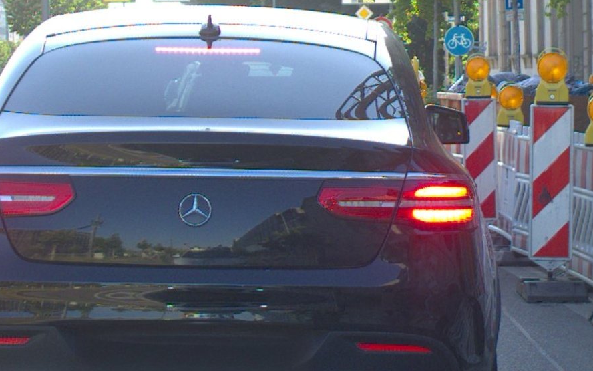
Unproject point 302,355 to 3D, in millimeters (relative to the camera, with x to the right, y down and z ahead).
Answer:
(19, 515, 7017)

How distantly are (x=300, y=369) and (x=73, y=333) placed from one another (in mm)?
702

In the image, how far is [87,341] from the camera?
7.01 m

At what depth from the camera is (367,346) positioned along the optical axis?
22.9 ft

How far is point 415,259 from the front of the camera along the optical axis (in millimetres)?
7061

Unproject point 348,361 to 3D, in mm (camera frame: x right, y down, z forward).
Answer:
(162, 537, 7040)

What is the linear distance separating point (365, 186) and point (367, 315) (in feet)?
1.33

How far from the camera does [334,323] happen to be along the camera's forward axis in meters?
7.03

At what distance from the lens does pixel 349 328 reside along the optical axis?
23.1 feet

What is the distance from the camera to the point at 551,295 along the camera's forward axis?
15.1 meters

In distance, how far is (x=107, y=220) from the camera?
697 cm

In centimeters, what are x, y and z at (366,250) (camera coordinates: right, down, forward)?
(21, 20, 706)

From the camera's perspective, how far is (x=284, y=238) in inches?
274

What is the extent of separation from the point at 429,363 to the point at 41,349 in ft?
3.92

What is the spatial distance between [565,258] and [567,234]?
6.6 inches

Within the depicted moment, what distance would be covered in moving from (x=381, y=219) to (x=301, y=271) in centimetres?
33

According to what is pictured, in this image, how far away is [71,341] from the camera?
23.0 feet

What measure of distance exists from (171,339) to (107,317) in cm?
22
